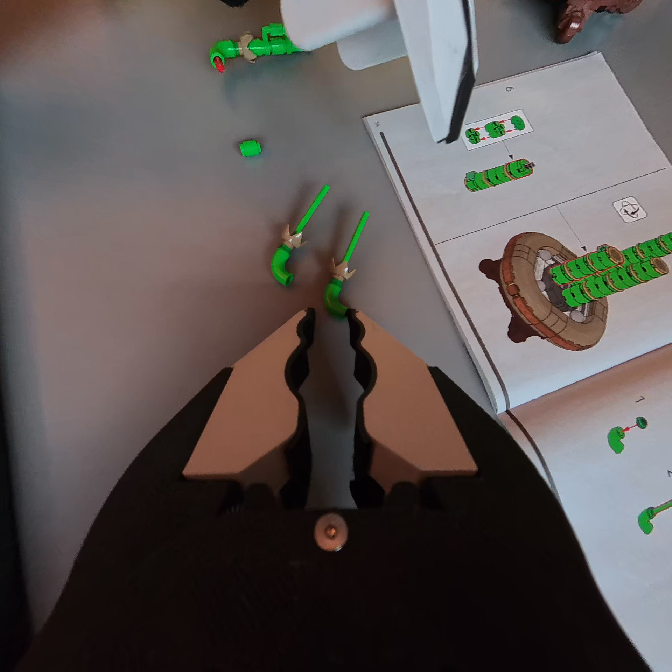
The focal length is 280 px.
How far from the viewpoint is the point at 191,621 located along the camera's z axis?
0.04 metres

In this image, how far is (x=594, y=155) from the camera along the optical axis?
0.18 metres

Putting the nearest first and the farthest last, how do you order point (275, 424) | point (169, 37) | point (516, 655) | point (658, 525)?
point (516, 655) < point (275, 424) < point (658, 525) < point (169, 37)

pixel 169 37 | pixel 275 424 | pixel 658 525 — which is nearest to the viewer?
pixel 275 424

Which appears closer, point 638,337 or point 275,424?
point 275,424

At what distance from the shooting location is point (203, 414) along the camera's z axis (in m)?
0.08

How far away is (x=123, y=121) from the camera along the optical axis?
0.17 metres

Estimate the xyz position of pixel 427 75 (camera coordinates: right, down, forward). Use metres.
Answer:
(0.031, -0.087, 0.094)

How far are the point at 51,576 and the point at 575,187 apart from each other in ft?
1.13

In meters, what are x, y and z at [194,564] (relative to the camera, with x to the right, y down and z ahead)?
(-0.023, 0.038, 0.046)

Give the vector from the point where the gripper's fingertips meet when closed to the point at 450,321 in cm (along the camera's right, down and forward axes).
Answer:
(6.6, 0.5, 0.5)

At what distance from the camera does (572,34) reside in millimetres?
190

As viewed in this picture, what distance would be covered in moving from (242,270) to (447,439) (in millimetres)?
135

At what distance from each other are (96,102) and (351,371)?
9.03 inches

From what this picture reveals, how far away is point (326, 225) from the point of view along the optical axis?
16.6 cm

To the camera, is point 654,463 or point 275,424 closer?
point 275,424

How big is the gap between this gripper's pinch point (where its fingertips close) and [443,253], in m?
0.07

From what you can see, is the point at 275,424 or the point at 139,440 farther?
the point at 139,440

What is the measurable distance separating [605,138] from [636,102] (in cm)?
4.1

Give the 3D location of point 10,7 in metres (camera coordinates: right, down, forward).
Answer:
(-0.216, -0.218, 0.187)

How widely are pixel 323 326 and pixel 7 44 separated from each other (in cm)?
27.4

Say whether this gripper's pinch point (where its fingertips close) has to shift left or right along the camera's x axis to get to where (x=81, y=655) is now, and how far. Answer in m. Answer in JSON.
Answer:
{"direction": "left", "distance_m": 0.033}

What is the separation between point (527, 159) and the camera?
0.18m

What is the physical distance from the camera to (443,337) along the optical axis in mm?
156

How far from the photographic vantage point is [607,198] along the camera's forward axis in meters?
0.17

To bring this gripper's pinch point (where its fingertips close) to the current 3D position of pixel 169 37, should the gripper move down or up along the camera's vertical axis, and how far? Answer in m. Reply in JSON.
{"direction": "up", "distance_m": 0.185}
